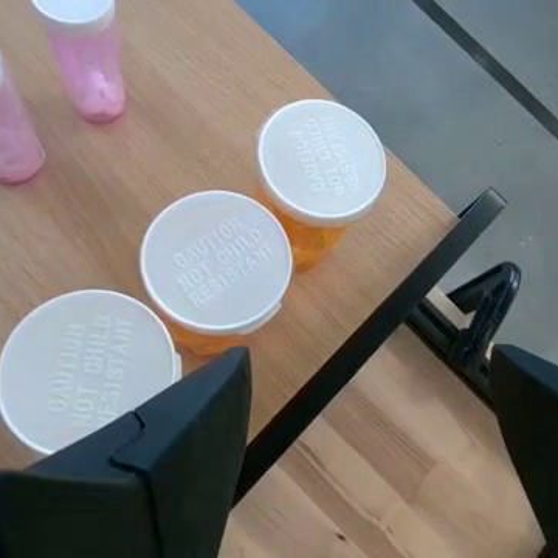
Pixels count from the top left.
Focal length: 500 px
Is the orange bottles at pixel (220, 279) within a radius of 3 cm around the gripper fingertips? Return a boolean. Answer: false
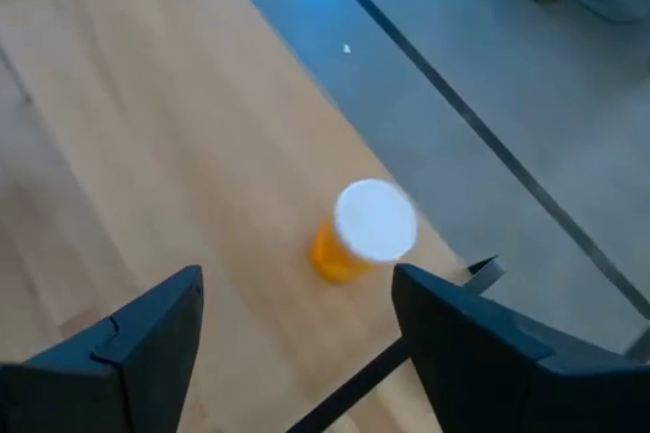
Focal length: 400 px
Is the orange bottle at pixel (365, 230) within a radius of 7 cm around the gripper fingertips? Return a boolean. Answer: false
